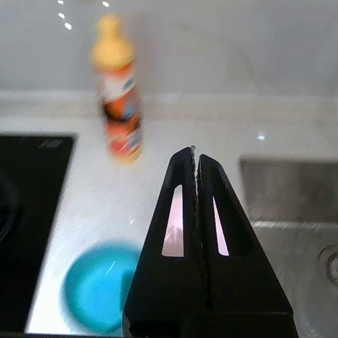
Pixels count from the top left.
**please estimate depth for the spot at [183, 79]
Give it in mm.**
609 mm from the camera.

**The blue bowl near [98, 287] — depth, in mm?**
Its depth is about 410 mm.

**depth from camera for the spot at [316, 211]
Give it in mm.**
Somewhere near 678 mm.

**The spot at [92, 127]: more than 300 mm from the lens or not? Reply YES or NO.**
YES.

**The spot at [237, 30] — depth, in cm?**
Roughly 54.1 cm from the viewpoint.

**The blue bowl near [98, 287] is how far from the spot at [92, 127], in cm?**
It comes to 31.5 cm.

